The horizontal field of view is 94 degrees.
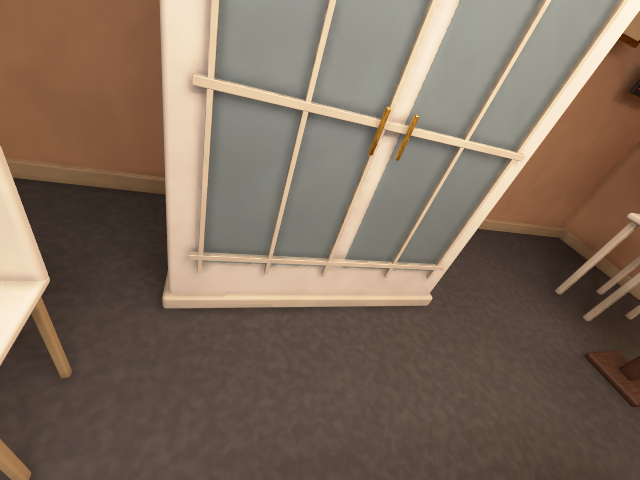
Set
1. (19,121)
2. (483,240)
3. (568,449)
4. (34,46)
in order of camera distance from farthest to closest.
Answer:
(483,240) → (19,121) → (34,46) → (568,449)

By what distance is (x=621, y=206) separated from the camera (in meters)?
3.190

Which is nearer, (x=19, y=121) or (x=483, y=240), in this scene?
(x=19, y=121)

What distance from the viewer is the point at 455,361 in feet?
5.595

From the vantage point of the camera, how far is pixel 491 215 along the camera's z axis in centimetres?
329.9

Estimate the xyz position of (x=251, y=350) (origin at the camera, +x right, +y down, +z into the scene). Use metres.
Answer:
(-0.325, 0.524, 1.411)

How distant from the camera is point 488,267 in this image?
2639 mm

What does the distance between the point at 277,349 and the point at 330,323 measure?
348mm

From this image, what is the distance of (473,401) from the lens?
153.3 centimetres

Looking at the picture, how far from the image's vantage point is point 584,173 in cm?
320.5

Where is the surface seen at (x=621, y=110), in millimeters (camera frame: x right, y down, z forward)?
(2802, -1204, 2765)

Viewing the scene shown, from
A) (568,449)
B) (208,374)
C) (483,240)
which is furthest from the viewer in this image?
(483,240)

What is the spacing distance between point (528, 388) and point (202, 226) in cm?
195.9

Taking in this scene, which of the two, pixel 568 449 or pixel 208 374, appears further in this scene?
pixel 568 449

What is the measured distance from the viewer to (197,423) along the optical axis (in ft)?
3.687

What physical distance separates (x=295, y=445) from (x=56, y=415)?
84.7 centimetres

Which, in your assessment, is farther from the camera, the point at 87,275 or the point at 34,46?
the point at 34,46

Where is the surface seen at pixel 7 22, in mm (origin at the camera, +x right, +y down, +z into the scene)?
(-1573, -1095, 1498)

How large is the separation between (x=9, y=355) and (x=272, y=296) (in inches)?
40.89

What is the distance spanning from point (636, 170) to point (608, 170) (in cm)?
21.5

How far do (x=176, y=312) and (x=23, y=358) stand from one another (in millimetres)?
543

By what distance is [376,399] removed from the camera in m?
1.395

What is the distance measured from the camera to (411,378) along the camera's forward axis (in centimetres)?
153.7
